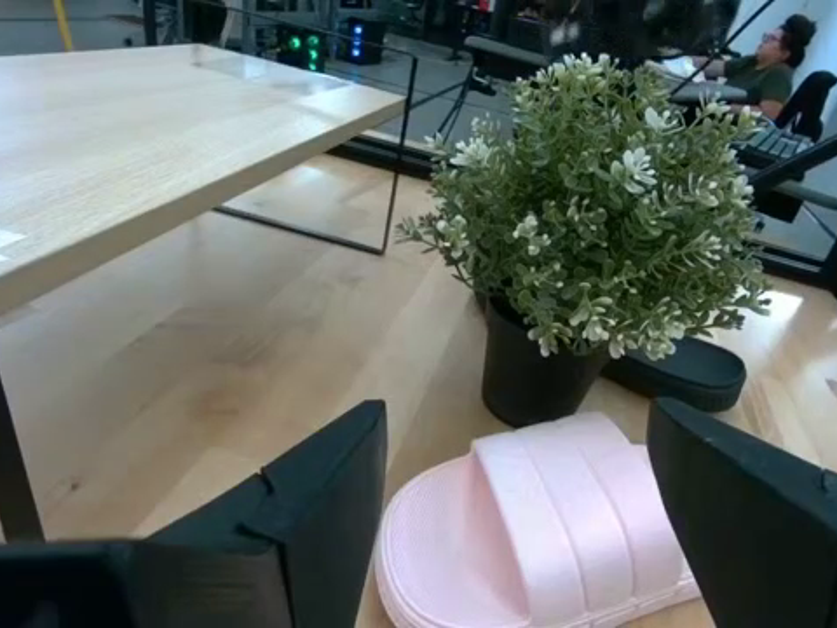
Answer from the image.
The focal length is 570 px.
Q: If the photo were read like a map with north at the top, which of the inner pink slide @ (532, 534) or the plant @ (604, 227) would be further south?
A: The inner pink slide.
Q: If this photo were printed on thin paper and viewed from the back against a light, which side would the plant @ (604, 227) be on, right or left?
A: Left.
